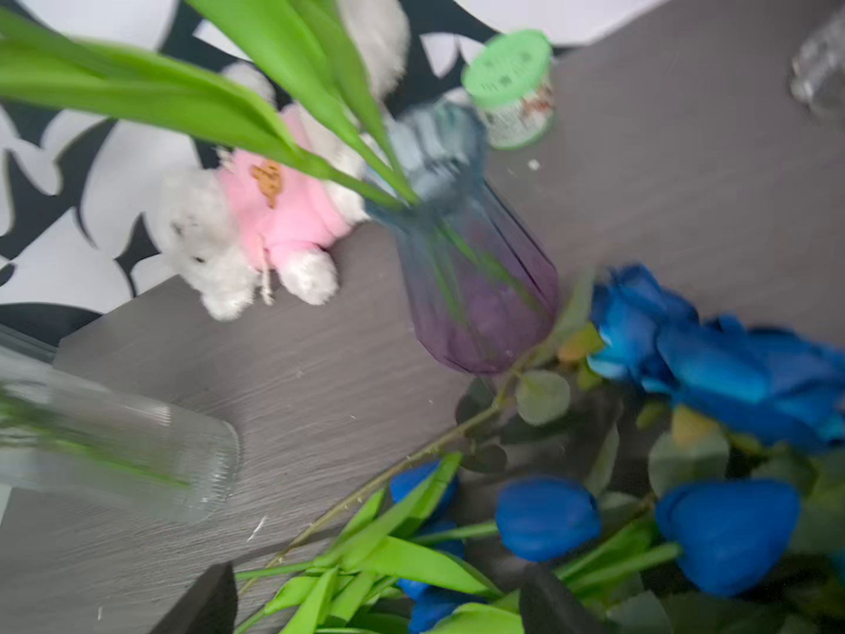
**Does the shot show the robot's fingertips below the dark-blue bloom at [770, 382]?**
Yes

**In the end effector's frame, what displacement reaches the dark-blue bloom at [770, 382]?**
Right: 13.7 centimeters / up: 1.6 centimeters / forward: 6.4 centimeters

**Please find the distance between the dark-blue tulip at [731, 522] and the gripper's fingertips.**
12.5 centimeters

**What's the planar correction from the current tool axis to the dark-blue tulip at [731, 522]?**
Right: 11.7 centimeters / down: 2.2 centimeters

